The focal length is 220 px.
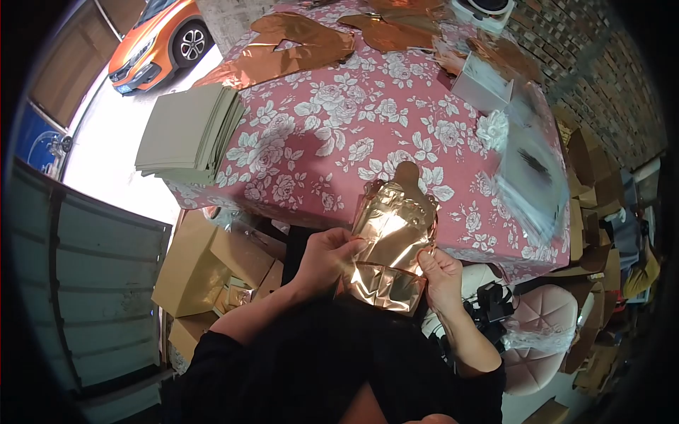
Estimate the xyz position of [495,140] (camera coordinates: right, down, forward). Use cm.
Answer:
(30.9, -13.0, 34.7)

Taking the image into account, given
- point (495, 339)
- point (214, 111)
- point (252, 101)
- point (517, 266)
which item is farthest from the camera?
point (495, 339)

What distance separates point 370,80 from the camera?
1.287ft

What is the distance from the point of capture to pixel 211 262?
846 millimetres

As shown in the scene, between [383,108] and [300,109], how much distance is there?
0.155m

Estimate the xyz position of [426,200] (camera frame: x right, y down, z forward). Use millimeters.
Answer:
(132, -7, 328)

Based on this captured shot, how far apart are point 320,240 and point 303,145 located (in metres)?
0.163

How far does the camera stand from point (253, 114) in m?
0.371

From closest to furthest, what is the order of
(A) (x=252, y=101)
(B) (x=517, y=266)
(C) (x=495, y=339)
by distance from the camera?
(A) (x=252, y=101), (B) (x=517, y=266), (C) (x=495, y=339)

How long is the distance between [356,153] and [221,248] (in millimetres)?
727

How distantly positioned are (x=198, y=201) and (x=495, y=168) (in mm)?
681

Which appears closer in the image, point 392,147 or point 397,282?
point 397,282

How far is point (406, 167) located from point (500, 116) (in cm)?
25.5

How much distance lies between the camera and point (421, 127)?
367 millimetres

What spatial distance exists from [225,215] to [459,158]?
27.39 inches

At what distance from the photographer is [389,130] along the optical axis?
14.39 inches

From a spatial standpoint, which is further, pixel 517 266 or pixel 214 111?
pixel 517 266

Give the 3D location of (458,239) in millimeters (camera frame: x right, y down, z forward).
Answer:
(188, 56, 316)

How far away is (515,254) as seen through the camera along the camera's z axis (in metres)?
0.308

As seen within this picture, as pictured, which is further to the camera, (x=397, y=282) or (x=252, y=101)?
(x=252, y=101)

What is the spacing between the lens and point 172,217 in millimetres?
1229

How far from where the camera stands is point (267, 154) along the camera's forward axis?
1.153 feet

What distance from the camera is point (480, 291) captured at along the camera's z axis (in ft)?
1.902
